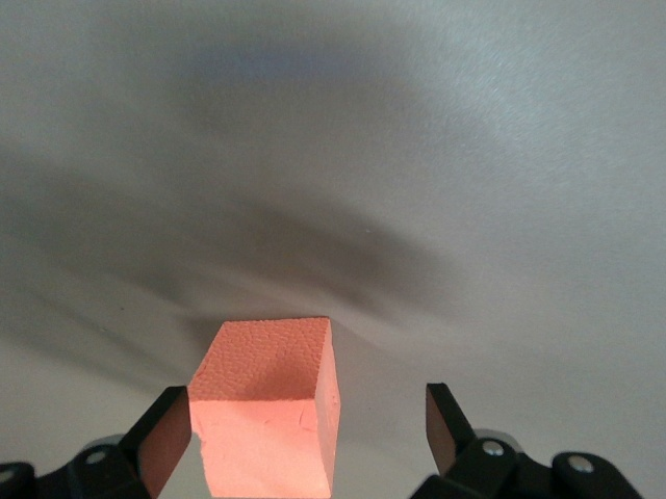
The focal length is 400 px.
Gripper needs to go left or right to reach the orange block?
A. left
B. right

A.

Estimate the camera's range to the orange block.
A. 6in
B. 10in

A.

